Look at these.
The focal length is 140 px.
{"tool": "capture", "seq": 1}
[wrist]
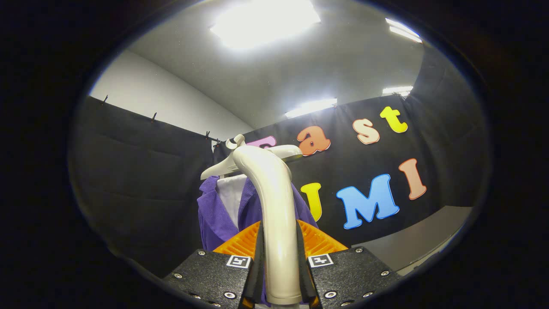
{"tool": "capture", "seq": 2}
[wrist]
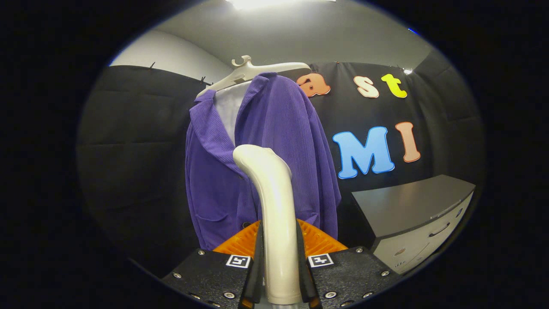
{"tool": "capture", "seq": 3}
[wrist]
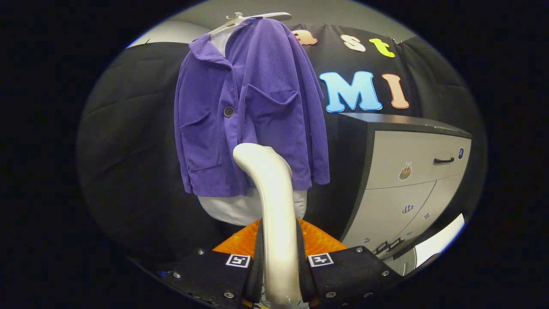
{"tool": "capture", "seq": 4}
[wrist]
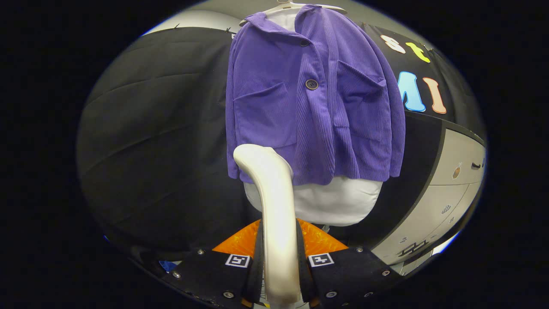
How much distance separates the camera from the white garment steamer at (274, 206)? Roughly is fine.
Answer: 11 cm.
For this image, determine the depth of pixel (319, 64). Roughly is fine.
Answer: 18 cm.
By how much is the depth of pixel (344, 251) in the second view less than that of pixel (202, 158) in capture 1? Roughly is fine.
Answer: 103 cm.
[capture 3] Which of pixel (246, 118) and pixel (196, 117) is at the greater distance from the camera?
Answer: Pixel (196, 117).
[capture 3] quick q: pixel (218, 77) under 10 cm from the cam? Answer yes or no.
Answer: No.
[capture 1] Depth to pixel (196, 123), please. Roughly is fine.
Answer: 165 cm.
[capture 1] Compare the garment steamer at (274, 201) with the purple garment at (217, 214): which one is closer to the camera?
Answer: The garment steamer.
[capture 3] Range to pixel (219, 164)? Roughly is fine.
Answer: 30 cm.
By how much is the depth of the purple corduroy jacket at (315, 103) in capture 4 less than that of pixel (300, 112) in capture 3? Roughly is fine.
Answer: 5 cm.
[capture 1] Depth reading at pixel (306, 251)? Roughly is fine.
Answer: 8 cm.
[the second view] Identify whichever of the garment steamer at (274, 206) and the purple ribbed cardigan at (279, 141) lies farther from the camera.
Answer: The purple ribbed cardigan.
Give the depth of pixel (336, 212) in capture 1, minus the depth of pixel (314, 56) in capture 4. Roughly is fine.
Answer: 54 cm.
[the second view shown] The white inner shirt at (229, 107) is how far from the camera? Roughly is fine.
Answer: 32 cm.
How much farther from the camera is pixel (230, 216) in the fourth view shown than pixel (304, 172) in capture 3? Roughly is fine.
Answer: 66 cm.
